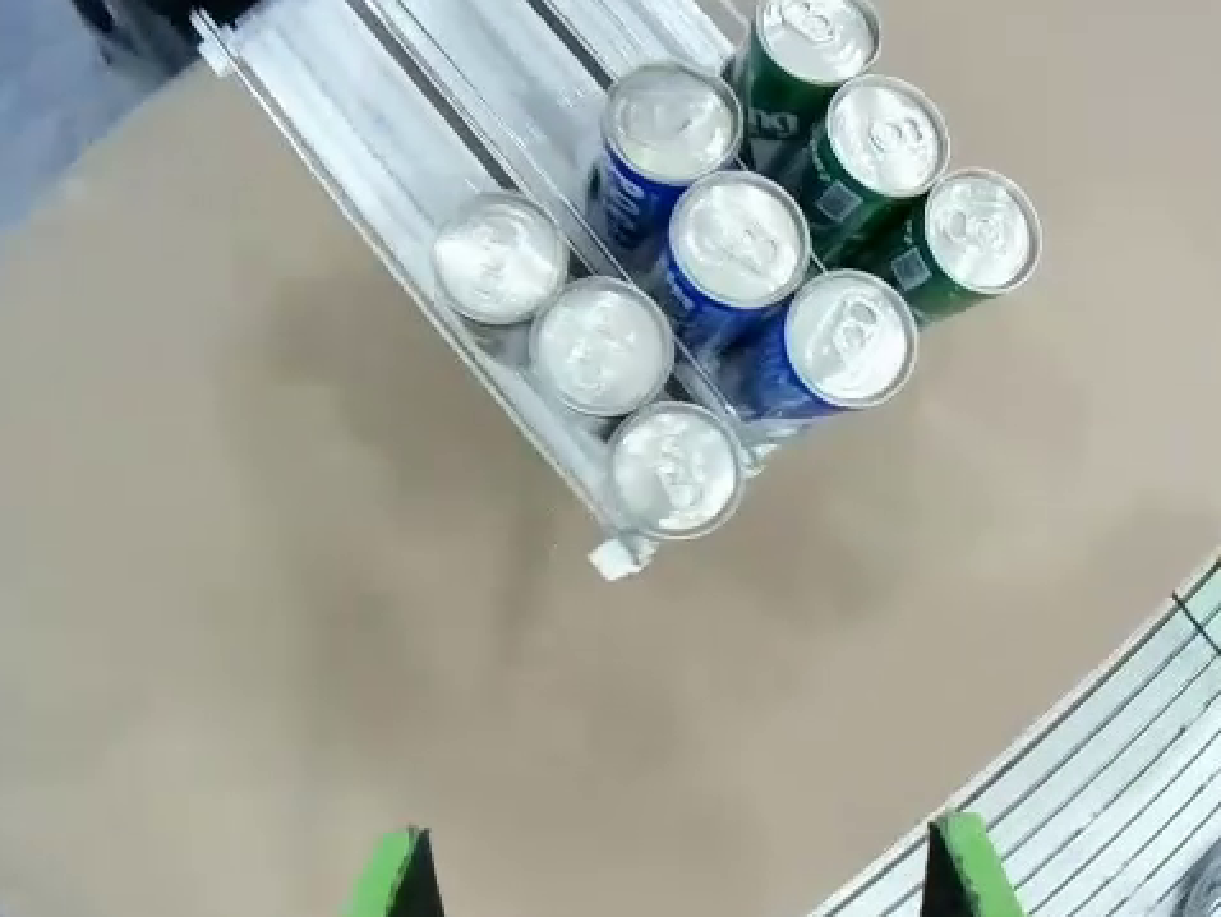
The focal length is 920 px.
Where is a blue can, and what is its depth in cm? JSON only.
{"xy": [841, 353], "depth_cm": 33.2}
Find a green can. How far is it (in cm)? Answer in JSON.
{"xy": [813, 37], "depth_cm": 32.3}
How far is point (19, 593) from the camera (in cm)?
42.5
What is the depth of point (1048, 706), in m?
0.506
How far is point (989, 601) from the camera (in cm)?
49.7
